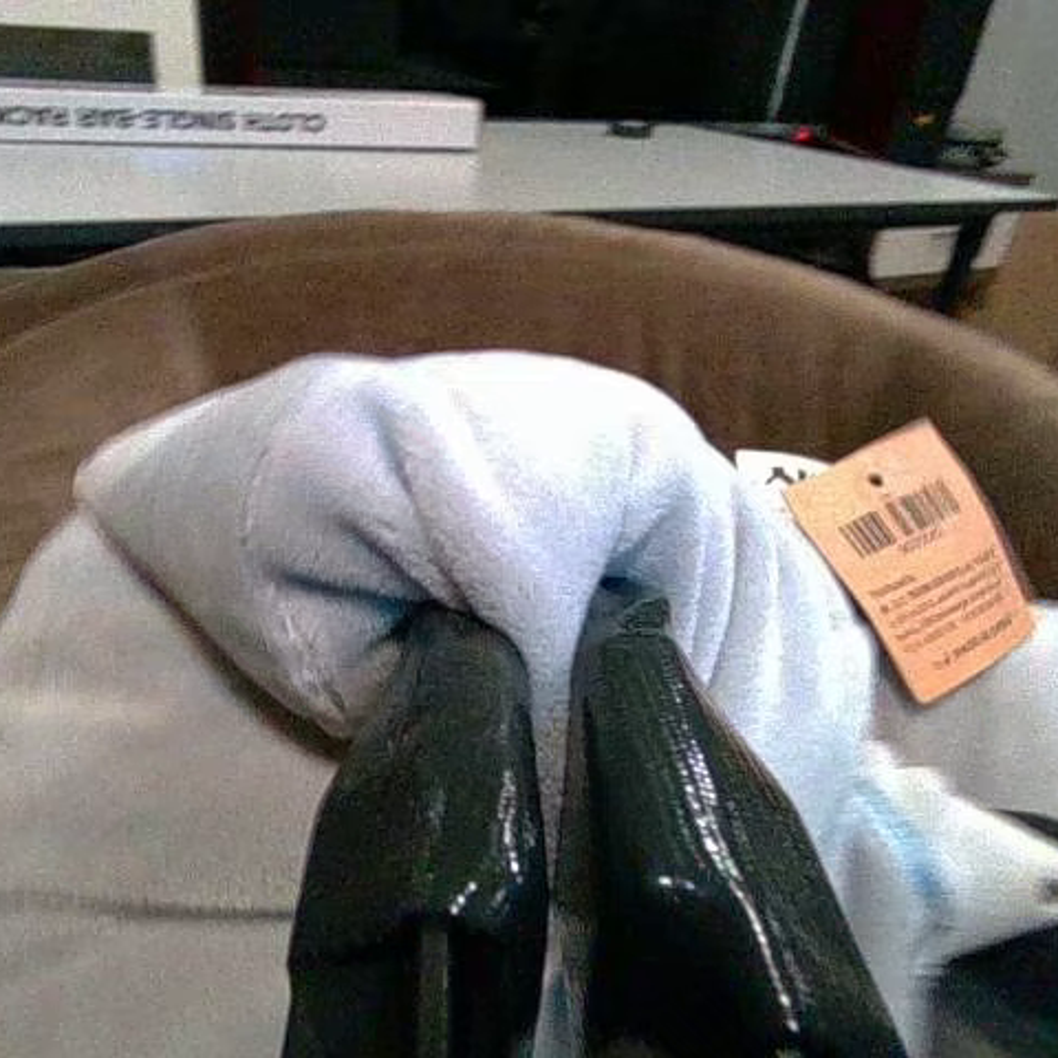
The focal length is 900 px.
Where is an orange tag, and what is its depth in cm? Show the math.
Position in the image: (900, 519)
Edge pixels: (854, 455), (993, 662)
Size in the image = √((993 − 854)² + (662 − 455)²) = 249 px
Real size ≈ 4.9 cm
Depth = focal length × real size / size in the image = 900 × 4.9 / 249 = 17.7 cm
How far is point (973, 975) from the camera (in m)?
0.108
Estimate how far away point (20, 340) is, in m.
0.509
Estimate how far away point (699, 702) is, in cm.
7.3
